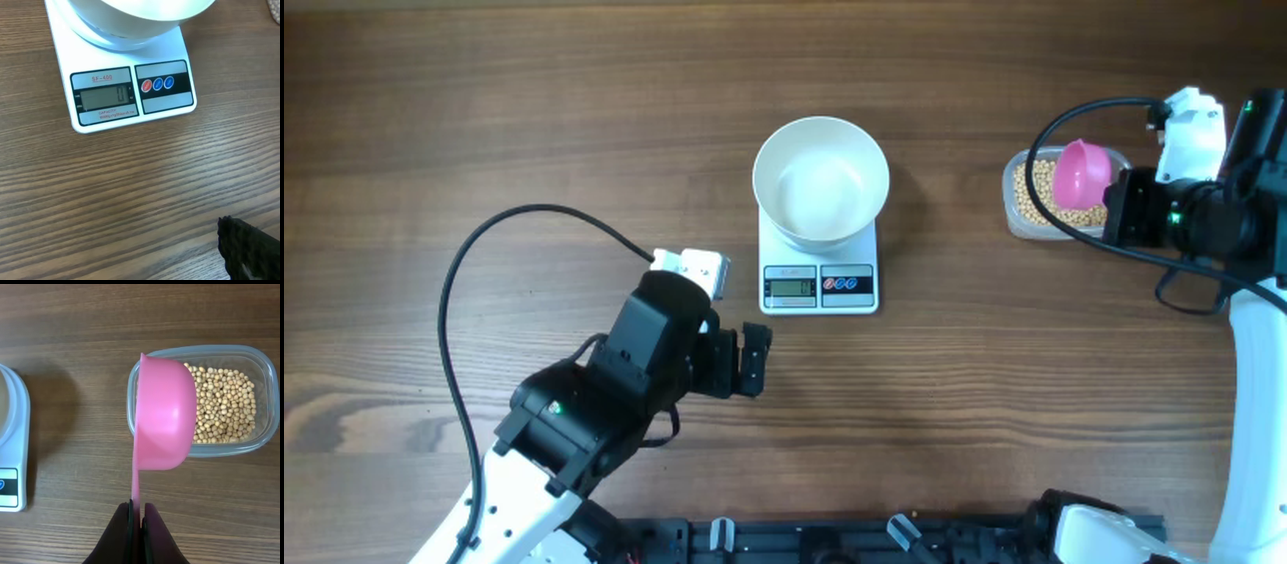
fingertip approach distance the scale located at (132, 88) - 20.3 cm
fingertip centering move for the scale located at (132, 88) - right 2.7 cm, up 0.1 cm
